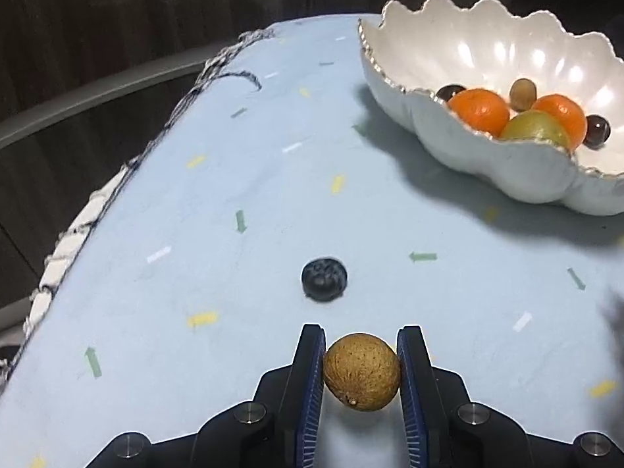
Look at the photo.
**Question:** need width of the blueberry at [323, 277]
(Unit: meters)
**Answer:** 0.021

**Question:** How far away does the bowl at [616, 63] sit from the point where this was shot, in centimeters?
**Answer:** 31.2

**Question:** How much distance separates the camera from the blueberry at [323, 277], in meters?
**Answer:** 0.187

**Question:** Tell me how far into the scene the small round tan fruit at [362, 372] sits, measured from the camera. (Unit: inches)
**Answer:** 4.0

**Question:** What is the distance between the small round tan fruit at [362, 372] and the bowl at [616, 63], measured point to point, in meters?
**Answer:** 0.388

